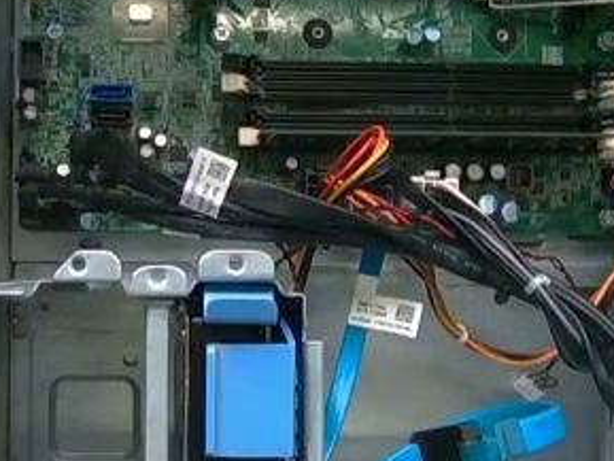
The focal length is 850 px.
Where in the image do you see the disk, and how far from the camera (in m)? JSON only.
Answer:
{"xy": [249, 400], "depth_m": 0.194}

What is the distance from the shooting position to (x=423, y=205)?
296 mm

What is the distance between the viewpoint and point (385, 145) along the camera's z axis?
28.1 centimetres

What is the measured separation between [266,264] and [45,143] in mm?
164

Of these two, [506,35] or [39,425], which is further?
[506,35]

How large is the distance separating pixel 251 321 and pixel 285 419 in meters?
0.024

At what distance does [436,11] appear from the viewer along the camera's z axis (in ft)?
1.152

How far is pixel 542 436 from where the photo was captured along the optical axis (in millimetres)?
194

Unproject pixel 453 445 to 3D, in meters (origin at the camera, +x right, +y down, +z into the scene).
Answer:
(0.029, 0.043, 0.174)

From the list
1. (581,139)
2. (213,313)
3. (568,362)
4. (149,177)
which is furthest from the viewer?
(581,139)

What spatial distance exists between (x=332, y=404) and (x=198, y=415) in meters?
0.105

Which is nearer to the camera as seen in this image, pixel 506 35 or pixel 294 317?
pixel 294 317

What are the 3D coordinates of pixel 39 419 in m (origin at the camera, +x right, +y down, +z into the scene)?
(-0.109, 0.077, 0.331)

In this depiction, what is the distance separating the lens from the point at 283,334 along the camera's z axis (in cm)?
20.2

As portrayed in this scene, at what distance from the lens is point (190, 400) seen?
7.69 inches

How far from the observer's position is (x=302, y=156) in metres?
0.335

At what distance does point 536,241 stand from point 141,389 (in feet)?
0.564

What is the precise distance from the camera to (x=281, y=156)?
13.21 inches
